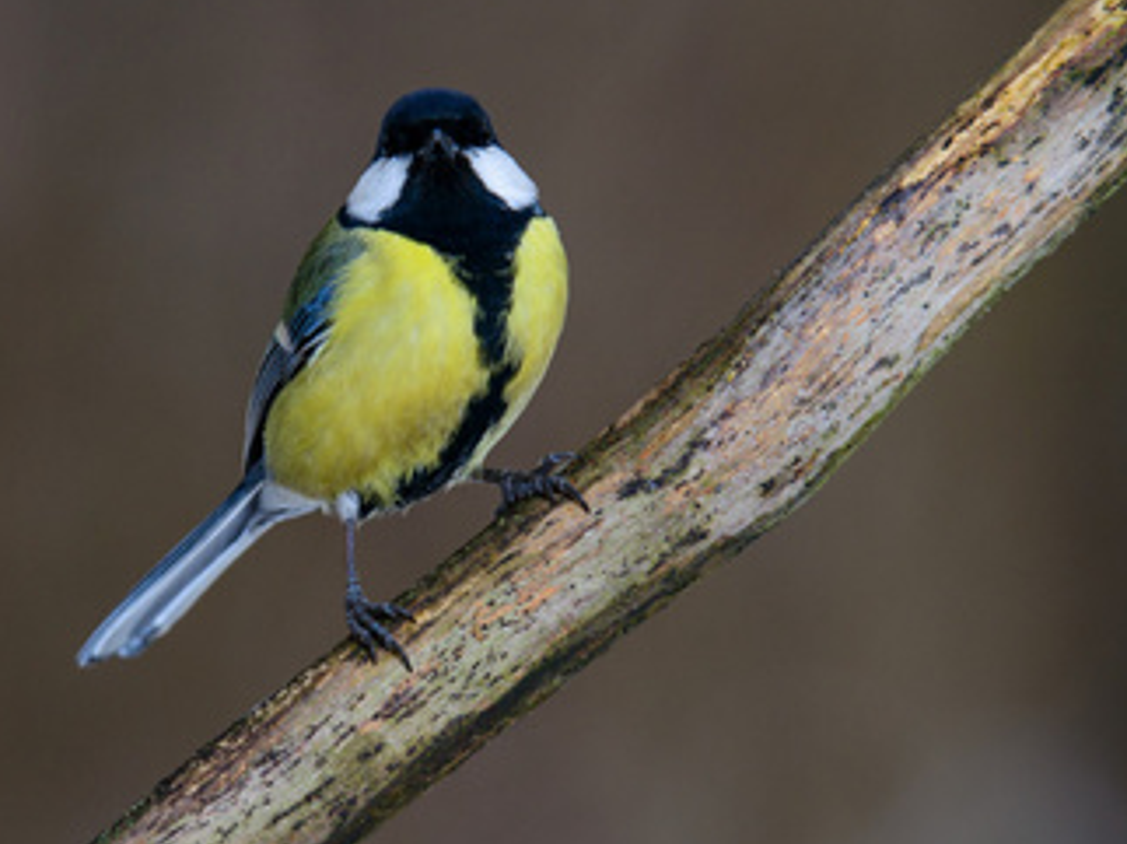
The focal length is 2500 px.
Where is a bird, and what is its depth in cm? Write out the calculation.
Pixel: (386, 362)
Edges: (127, 656), (512, 159)
Size in pixels = sqrt((512 - 127)^2 + (656 - 159)^2) = 629 px
Real size ≈ 11.9 cm
Depth = focal length * real size / size in pixels = 2500 * 11.9 / 629 = 47.3 cm
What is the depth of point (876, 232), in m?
0.453
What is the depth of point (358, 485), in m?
0.486
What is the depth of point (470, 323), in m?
0.465
